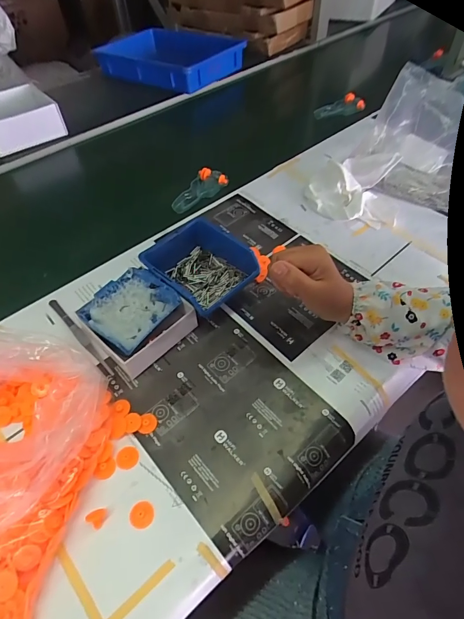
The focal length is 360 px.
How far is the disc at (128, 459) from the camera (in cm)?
37.8
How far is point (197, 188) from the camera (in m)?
0.638
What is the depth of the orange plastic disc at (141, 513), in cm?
34.7
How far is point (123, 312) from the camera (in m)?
0.433
